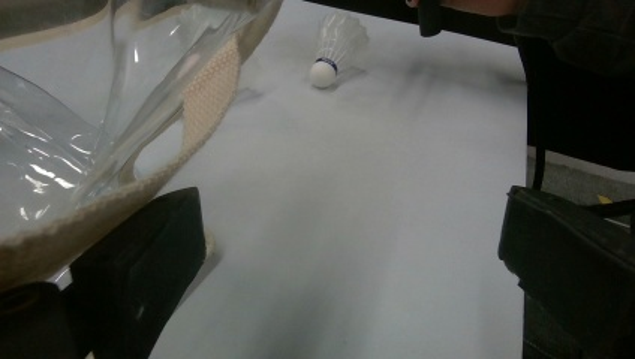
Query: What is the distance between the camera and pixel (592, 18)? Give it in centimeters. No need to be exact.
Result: Approximately 29 centimeters.
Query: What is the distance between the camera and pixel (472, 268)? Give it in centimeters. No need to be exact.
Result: Approximately 18 centimeters.
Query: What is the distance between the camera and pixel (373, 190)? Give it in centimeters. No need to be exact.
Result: Approximately 22 centimeters.
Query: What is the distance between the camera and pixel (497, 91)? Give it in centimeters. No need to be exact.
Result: Approximately 37 centimeters.
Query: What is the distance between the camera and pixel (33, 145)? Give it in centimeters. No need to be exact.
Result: Approximately 22 centimeters.
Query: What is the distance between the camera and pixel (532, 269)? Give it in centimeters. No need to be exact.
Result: Approximately 8 centimeters.
